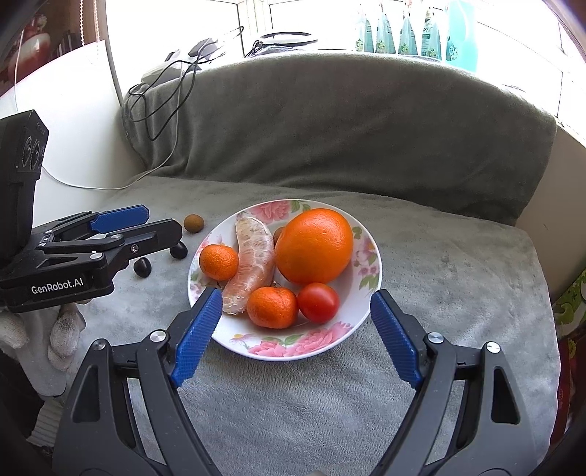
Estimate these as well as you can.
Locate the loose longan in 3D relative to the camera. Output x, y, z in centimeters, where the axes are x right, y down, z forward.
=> [-13.3, -1.1, 27.6]
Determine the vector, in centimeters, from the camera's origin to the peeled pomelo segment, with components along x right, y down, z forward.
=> [-4.0, 2.4, 21.3]
